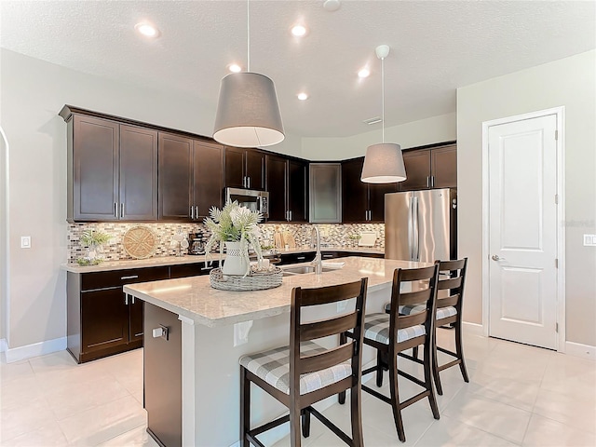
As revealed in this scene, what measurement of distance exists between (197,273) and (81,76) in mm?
2574

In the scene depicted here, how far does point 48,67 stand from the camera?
3379mm

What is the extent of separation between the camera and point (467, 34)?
9.34 ft

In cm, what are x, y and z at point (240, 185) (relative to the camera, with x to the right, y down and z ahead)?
(-84, -56, 471)

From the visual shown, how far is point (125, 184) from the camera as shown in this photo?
3.58 metres

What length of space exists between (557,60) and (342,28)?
237 centimetres

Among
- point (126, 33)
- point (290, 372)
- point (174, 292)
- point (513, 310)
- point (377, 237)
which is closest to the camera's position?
point (290, 372)

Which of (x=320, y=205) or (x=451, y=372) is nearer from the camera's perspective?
(x=451, y=372)

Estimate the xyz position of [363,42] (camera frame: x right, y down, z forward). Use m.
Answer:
(0.61, -1.67, 2.95)

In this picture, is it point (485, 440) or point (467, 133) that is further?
point (467, 133)

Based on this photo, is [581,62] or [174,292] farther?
[581,62]

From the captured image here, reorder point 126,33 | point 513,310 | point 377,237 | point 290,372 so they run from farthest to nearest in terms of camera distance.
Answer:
point 377,237 > point 513,310 > point 126,33 > point 290,372

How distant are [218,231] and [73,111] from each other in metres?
2.53

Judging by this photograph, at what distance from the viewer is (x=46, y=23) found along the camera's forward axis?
107 inches

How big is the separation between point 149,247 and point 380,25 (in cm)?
346

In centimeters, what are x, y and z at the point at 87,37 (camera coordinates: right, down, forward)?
(-191, -169, 290)

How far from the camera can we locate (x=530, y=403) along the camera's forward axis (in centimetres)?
233

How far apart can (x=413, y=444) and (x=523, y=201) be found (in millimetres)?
2902

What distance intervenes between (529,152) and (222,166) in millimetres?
3740

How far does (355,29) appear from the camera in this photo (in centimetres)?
276

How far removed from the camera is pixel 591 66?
3141mm

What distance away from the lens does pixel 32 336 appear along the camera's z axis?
327 centimetres

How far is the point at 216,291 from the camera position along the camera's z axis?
190 cm
